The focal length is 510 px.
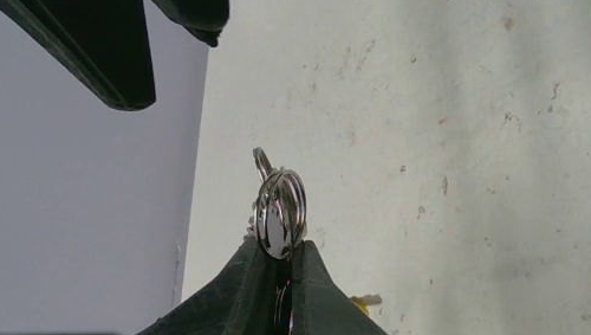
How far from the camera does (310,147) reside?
0.470 meters

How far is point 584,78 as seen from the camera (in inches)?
9.16

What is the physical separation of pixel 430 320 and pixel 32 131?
665 millimetres

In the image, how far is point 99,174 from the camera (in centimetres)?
77.9

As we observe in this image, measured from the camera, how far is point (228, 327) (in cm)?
8.1

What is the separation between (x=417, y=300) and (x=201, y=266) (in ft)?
1.437

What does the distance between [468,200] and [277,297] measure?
18.5 cm

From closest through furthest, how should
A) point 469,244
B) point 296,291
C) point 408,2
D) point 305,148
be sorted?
point 296,291
point 469,244
point 408,2
point 305,148

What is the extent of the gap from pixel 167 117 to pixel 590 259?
2.463ft

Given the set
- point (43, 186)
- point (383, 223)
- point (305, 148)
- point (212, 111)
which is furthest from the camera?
point (212, 111)

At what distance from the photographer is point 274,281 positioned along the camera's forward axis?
118 millimetres

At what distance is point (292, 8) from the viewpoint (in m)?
0.590

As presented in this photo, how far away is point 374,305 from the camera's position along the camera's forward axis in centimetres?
33.4

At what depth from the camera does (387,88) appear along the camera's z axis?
378 mm

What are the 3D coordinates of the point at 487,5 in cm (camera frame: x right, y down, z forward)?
(11.3, -9.5, 30.2)

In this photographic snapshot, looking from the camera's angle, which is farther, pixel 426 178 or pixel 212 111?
pixel 212 111

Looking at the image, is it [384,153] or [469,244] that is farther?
[384,153]

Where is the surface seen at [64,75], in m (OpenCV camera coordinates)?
(-0.358, -0.142, 0.802)

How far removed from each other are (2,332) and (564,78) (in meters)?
0.689

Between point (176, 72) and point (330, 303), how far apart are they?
0.863 metres

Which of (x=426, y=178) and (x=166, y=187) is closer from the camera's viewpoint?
(x=426, y=178)

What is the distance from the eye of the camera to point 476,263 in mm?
264

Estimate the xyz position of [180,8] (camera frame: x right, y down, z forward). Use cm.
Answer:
(-2.5, -3.4, 11.2)
